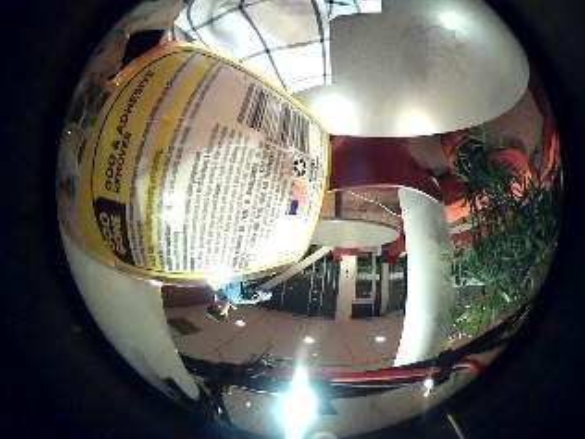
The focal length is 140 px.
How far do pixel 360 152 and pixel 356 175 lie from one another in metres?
0.111

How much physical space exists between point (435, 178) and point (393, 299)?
3.405 m

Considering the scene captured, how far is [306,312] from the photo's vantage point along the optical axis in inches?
144.19

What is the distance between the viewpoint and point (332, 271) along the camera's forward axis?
3917 millimetres

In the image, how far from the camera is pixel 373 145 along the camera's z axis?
1.314ft

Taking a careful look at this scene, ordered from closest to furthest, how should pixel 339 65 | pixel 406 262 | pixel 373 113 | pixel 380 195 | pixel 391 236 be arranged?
pixel 339 65 → pixel 373 113 → pixel 391 236 → pixel 380 195 → pixel 406 262

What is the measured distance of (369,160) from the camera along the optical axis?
375 mm

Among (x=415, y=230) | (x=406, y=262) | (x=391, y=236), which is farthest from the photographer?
(x=406, y=262)

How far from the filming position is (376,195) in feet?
7.182

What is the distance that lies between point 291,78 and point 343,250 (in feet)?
10.809

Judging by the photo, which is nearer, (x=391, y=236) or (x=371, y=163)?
(x=371, y=163)

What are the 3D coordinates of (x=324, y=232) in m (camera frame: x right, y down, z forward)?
(0.215, 0.092, 0.926)

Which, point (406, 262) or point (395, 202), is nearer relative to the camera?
point (395, 202)

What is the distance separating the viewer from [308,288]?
3902mm

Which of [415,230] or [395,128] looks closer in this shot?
[395,128]

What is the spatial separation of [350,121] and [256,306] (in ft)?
15.341

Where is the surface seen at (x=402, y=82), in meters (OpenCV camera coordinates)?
(0.150, -0.180, 0.088)

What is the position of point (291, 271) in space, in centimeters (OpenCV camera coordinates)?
(-3.4, 104.4, 278.1)

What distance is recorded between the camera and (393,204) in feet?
7.851

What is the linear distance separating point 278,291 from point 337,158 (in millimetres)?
4314

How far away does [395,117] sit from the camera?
0.474ft

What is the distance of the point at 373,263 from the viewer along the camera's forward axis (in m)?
3.496

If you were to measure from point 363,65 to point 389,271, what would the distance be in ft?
14.582
